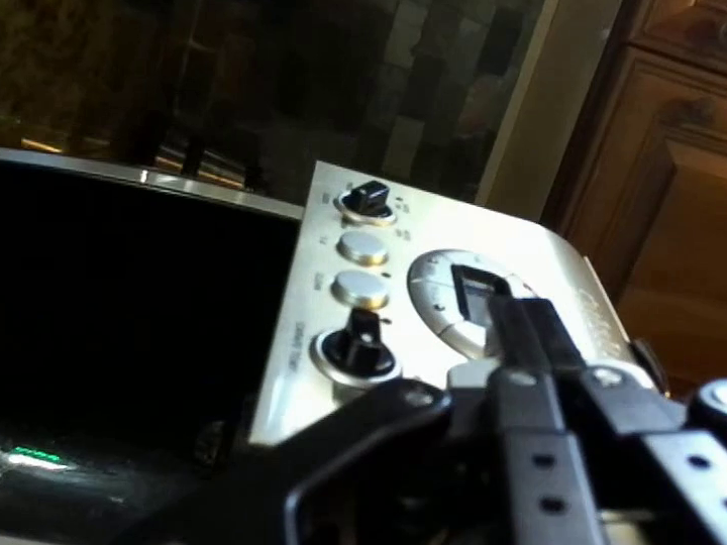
i need the depth for the spot at pixel [258, 156]
Report lengths in cm. 115.8
distance from camera to the spot at pixel [714, 260] in cm? 82.1
The spot at pixel [537, 212] or the spot at pixel [452, 182], farther from camera? spot at pixel [452, 182]
Tell me whether the spot at pixel [294, 126] is closer to the camera than the spot at pixel [646, 522]. no
From the camera, how far is the spot at pixel [338, 15] in cm? 109.8
What is the true 3D distance from the spot at pixel [452, 182] to the spot at pixel [646, 522] in cm? 110.5
What's the as-the-crow-flies distance from the spot at pixel [258, 156] to the spot at pixel [537, 212] in cm? 48.5
